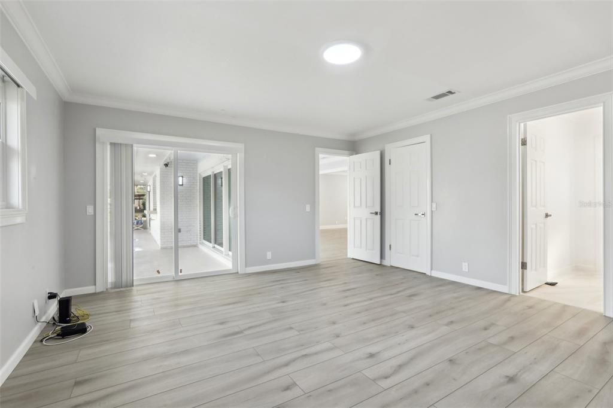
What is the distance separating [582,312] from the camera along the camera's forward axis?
10.0ft

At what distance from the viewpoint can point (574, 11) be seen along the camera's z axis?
2.17 m

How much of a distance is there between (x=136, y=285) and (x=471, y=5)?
15.7 feet

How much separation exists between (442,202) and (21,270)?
4.77 metres

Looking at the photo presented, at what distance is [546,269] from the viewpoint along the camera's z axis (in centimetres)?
411

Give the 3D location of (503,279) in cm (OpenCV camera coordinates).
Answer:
(246, 95, 373)

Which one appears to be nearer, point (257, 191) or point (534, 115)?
point (534, 115)

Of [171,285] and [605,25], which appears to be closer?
[605,25]

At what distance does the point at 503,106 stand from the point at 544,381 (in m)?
3.11

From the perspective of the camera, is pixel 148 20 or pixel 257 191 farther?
pixel 257 191

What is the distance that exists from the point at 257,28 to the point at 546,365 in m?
3.24

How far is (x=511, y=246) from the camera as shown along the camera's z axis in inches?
144

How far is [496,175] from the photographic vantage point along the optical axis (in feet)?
12.5

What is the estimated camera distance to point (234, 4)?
2.05 m

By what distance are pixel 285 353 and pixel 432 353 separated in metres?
1.10

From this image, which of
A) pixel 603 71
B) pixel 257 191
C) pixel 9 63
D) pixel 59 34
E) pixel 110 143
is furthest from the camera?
pixel 257 191

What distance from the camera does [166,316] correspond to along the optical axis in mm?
3002

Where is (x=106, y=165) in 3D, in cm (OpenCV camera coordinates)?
(-262, -51, 391)

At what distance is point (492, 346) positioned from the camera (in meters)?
2.34

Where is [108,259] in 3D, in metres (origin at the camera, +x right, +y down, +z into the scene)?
(-2.61, 0.74, 3.92)

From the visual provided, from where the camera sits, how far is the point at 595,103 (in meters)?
2.99

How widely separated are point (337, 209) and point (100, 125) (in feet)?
34.9

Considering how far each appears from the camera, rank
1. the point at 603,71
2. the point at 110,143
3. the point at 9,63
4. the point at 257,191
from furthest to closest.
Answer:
1. the point at 257,191
2. the point at 110,143
3. the point at 603,71
4. the point at 9,63
